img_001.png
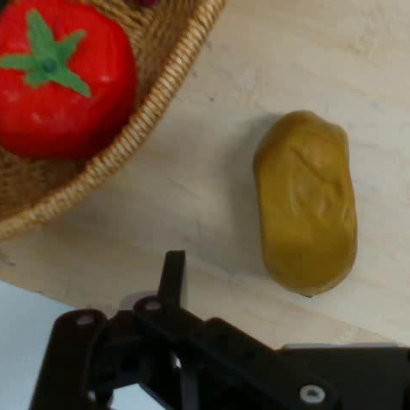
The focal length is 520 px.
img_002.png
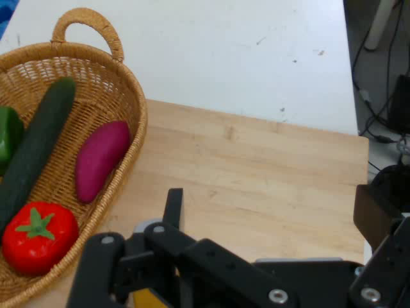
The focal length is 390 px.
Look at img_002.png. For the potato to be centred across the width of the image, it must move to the right.
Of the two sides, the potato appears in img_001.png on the right.
